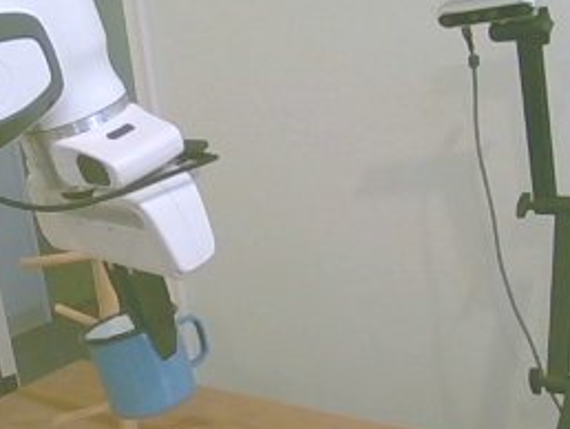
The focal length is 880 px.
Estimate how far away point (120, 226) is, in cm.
66.3
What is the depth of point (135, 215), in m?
0.642
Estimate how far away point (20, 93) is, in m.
0.568
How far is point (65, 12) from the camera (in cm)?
60.2
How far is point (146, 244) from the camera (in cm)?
64.6
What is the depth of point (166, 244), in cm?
61.9
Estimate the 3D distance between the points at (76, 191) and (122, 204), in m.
0.042
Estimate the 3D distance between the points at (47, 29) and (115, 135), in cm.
8.5
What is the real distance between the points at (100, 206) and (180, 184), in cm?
8.5
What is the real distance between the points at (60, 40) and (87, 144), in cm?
7.3
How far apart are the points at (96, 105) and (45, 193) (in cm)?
13.5
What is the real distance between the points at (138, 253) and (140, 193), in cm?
6.9
